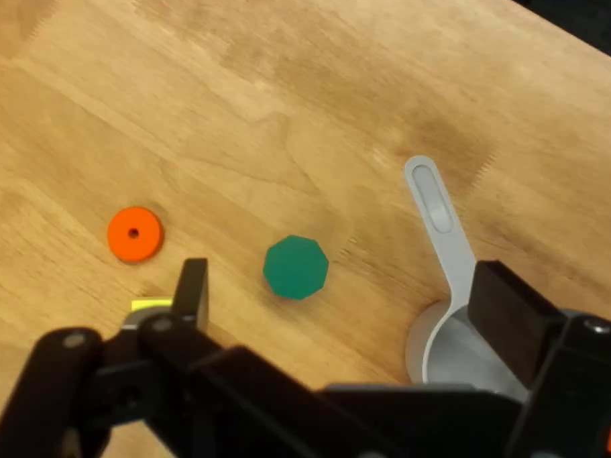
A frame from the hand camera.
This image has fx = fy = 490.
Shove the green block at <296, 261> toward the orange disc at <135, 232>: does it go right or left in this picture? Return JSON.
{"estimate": "left"}

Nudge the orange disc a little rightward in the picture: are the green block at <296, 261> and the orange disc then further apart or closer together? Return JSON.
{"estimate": "closer together"}

